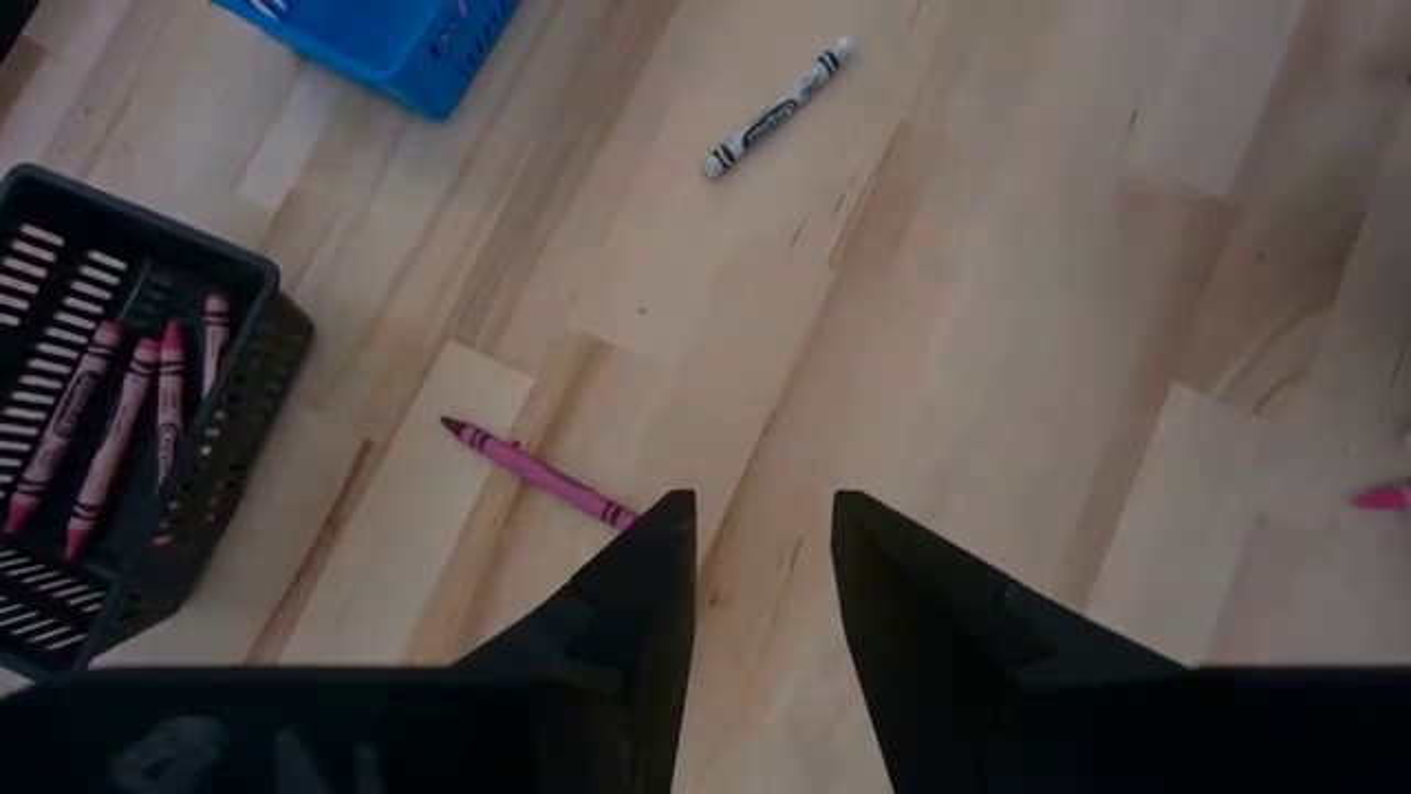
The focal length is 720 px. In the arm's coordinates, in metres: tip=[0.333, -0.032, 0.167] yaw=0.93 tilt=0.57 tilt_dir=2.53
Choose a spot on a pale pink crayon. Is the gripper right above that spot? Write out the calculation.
Pale pink crayon: pixel (95, 488)
Spot straight below the gripper: (750, 549)
Error right in the image ≈ -0.262 m
Error up in the image ≈ 0.025 m
Image right, in the arm's axes = (cos(yaw), sin(yaw)) = (cos(0.93), sin(0.93)) = (0.598, 0.802)
Image up, in the arm's axes = (-sin(yaw), cos(yaw)) = (-0.802, 0.598)
Move = error right · image right + error up · image up = -0.262 · (0.598, 0.802) + 0.025 · (-0.802, 0.598) = (-0.177, -0.195) m
Target = tip + move = (0.333, -0.032) + (-0.177, -0.195) = (0.156, -0.227) m
Length of the move = √((-0.177)² + (-0.195)²) = 0.263 m
Lined up (within 0.02 m)? 0.263 ≥ 0.02, so no
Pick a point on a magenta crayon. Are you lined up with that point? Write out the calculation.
Magenta crayon: pixel (541, 475)
Spot straight below the gripper: (750, 549)
Error right in the image ≈ -0.082 m
Error up in the image ≈ 0.030 m
Image right, in the arm's axes = (cos(yaw), sin(yaw)) = (cos(0.93), sin(0.93)) = (0.598, 0.802)
Image up, in the arm's axes = (-sin(yaw), cos(yaw)) = (-0.802, 0.598)
Move = error right · image right + error up · image up = -0.082 · (0.598, 0.802) + 0.030 · (-0.802, 0.598) = (-0.073, -0.048) m
Target = tip + move = (0.333, -0.032) + (-0.073, -0.048) = (0.260, -0.080) m
Length of the move = √((-0.073)² + (-0.048)²) = 0.087 m
Lined up (within 0.02 m)? 0.087 ≥ 0.02, so no
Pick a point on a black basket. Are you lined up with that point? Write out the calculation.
Black basket: pixel (91, 245)
Spot straight below the gripper: (750, 549)
Error right in the image ≈ -0.263 m
Error up in the image ≈ 0.121 m
Image right, in the arm's axes = (cos(yaw), sin(yaw)) = (cos(0.93), sin(0.93)) = (0.598, 0.802)
Image up, in the arm's axes = (-sin(yaw), cos(yaw)) = (-0.802, 0.598)
Move = error right · image right + error up · image up = -0.263 · (0.598, 0.802) + 0.121 · (-0.802, 0.598) = (-0.254, -0.139) m
Target = tip + move = (0.333, -0.032) + (-0.254, -0.139) = (0.079, -0.171) m
Length of the move = √((-0.254)² + (-0.139)²) = 0.290 m
Lined up (within 0.02 m)? 0.290 ≥ 0.02, so no
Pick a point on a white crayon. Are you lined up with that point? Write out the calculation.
White crayon: pixel (766, 122)
Spot straight below the gripper: (750, 549)
Error right in the image ≈ 0.010 m
Error up in the image ≈ 0.174 m
Image right, in the arm's axes = (cos(yaw), sin(yaw)) = (cos(0.93), sin(0.93)) = (0.598, 0.802)
Image up, in the arm's axes = (-sin(yaw), cos(yaw)) = (-0.802, 0.598)
Move = error right · image right + error up · image up = 0.010 · (0.598, 0.802) + 0.174 · (-0.802, 0.598) = (-0.134, 0.112) m
Target = tip + move = (0.333, -0.032) + (-0.134, 0.112) = (0.199, 0.080) m
Length of the move = √((-0.134)² + 0.112²) = 0.175 m
Lined up (within 0.02 m)? 0.175 ≥ 0.02, so no
